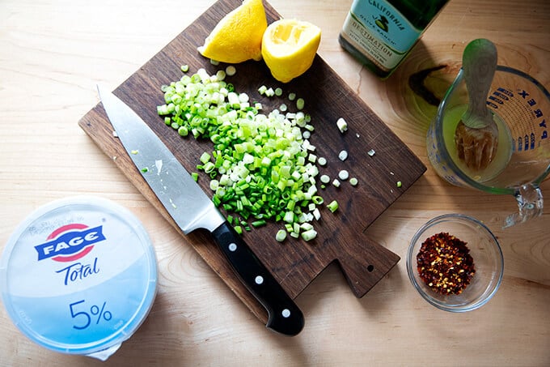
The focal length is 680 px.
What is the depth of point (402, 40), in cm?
54.2
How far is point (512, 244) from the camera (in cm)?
61.0
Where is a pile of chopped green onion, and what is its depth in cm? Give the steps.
Position in the image: (248, 153)
Opposite edges: (182, 69), (316, 232)
Size in the image = sqrt((316 - 182)^2 + (232 - 69)^2) = 211 px
True size: about 18.1 cm
Depth = focal length * true size / size in the image = 680 * 18.1 / 211 = 58.3 cm
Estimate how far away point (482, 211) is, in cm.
61.2
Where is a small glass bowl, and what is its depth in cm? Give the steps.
Position in the image: (478, 253)
Opposite edges: (443, 215), (478, 307)
Size in the image = sqrt((478 - 443)^2 + (307 - 215)^2) = 98 px
True size: about 8.7 cm
Depth = focal length * true size / size in the image = 680 * 8.7 / 98 = 60.4 cm
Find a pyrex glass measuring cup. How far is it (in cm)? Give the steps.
Position in the image: (512, 147)
Opposite edges: (462, 70), (523, 219)
Size in the image = sqrt((523 - 462)^2 + (219 - 70)^2) = 161 px
True size: about 13.9 cm
Depth = focal length * true size / size in the image = 680 * 13.9 / 161 = 58.7 cm
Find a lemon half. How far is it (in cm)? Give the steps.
Position in the image: (289, 48)
Opposite edges: (273, 77), (306, 22)
Size in the image = sqrt((306 - 273)^2 + (77 - 22)^2) = 64 px
True size: about 5.3 cm
Depth = focal length * true size / size in the image = 680 * 5.3 / 64 = 56.3 cm
